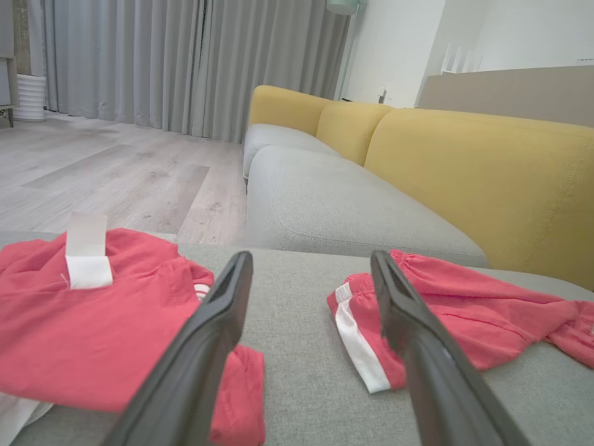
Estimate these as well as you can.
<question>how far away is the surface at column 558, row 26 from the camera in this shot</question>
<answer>1.248 metres</answer>
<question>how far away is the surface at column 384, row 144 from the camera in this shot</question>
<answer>1.486 metres</answer>
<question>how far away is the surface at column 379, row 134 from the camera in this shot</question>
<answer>1.563 metres</answer>
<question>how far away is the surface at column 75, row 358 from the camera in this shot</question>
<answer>0.163 metres</answer>
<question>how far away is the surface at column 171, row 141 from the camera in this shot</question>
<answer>2.855 metres</answer>
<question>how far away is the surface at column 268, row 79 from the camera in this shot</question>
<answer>3.330 metres</answer>
